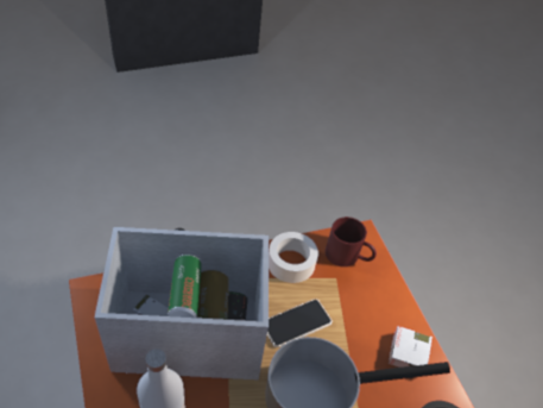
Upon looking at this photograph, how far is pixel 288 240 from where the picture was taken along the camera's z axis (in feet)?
4.38

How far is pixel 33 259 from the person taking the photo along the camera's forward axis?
2.04m

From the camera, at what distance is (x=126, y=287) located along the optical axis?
47.48 inches

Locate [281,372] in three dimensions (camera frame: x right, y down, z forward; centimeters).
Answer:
(1.9, 34.4, 115.0)

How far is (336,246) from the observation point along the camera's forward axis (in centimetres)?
130.5

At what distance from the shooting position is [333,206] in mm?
2354

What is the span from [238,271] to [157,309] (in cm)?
18.9

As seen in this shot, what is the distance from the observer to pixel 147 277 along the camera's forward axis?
1199mm

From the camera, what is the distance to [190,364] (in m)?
1.09

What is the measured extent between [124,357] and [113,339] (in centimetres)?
7.3

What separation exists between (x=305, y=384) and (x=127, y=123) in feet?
5.78

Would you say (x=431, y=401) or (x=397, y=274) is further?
(x=397, y=274)

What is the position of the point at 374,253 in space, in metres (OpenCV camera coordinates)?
(0.231, 0.114, 1.307)

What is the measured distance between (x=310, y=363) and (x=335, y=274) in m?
0.24

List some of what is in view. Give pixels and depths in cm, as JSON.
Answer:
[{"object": "mug", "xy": [347, 233], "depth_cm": 137.6}, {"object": "box", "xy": [409, 347], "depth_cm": 119.2}]

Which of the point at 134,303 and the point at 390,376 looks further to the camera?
the point at 134,303

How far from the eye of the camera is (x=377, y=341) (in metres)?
1.23
